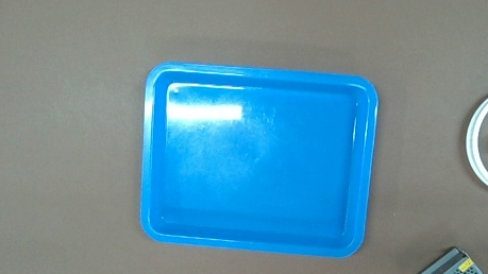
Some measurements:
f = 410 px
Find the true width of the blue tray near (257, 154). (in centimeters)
33.4

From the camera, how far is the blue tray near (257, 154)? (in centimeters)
62.7

